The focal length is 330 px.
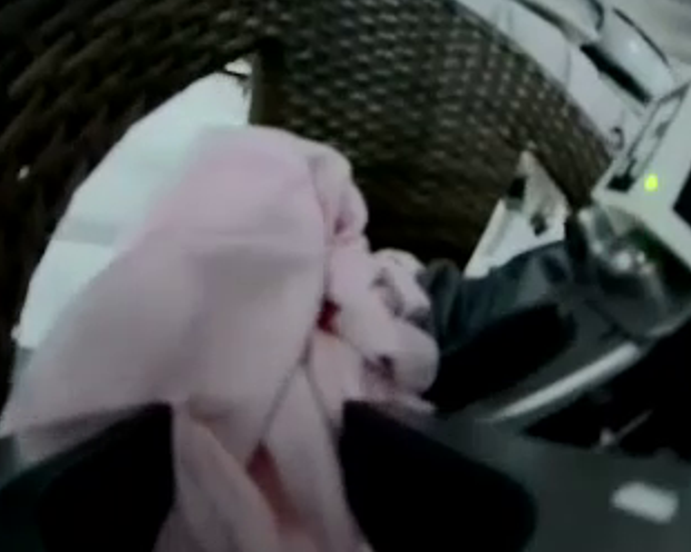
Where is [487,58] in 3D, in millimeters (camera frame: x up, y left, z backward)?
(186, -136, -265)

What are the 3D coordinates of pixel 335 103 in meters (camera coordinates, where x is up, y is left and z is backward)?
(0.120, 0.003, -0.217)

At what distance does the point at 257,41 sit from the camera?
6.39 inches

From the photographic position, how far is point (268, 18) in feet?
0.520

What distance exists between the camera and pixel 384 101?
240 mm

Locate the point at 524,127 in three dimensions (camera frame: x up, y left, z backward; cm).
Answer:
(13.6, -17.9, -30.2)

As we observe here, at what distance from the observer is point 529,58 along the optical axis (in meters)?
0.279

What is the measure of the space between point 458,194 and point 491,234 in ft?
0.342

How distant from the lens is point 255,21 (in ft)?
0.504

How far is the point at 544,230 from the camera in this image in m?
0.487

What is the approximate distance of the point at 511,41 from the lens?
0.269 m

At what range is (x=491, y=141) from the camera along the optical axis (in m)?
0.299

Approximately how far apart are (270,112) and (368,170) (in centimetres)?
9.7

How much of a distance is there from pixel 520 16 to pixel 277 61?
1.123ft

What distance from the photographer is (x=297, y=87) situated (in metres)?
0.195
